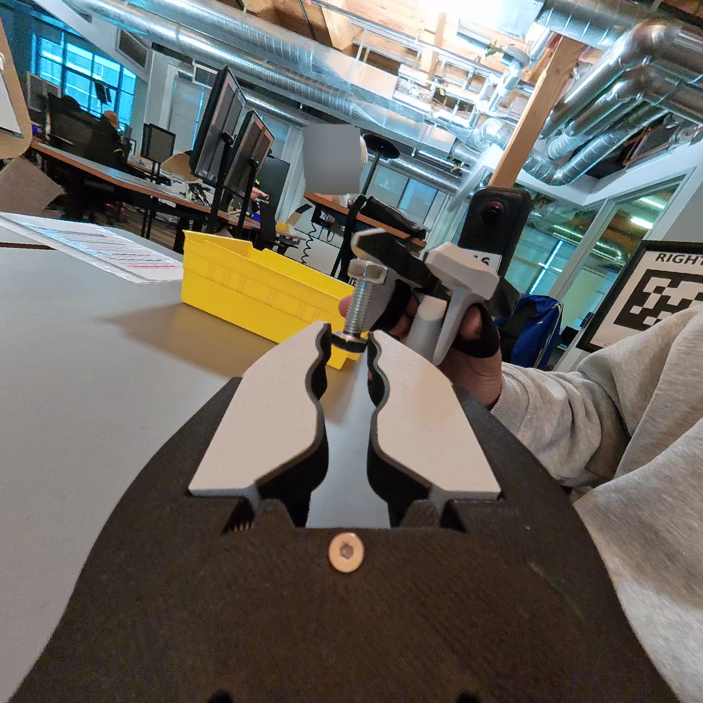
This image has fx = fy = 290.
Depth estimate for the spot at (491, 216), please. 23.6 cm
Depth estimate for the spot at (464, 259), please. 13.8 cm
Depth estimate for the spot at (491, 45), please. 220.6 cm
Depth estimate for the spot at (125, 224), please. 405.2 cm
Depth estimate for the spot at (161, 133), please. 283.5 cm
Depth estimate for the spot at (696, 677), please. 14.8 cm
